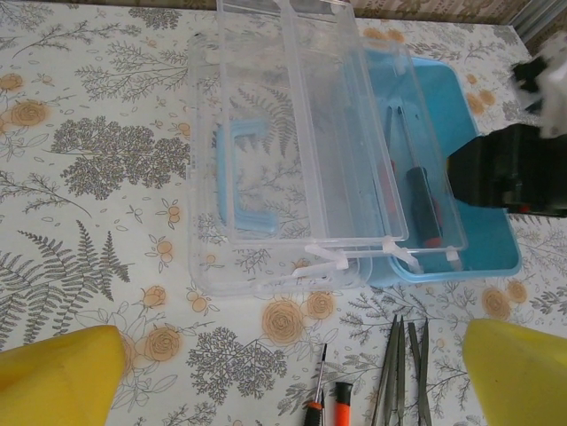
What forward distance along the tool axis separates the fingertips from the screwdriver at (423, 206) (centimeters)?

About 29.4 cm

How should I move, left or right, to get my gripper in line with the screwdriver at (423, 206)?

Right

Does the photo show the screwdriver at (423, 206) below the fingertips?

No

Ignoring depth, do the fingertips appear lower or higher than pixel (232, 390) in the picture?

Higher

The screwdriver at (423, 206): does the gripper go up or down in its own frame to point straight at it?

Down

